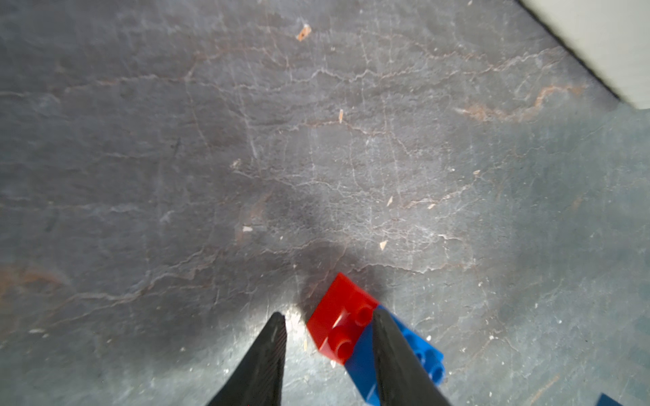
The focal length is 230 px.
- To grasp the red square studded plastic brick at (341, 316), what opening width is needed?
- 1.0 inches
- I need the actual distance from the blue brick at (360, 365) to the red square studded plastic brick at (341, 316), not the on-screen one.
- ~0.8 inches
